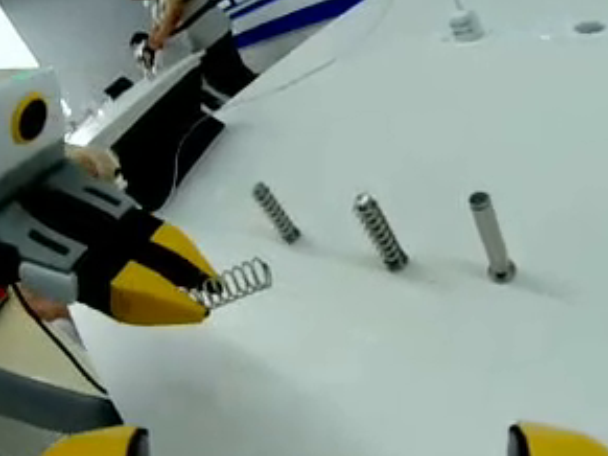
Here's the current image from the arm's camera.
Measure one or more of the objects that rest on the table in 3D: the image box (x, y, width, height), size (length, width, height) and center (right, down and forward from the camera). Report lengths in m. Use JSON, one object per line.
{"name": "metal bolt", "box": [468, 190, 48, 92], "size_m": [0.013, 0.011, 0.056], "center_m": [0.103, 0.007, 0.224]}

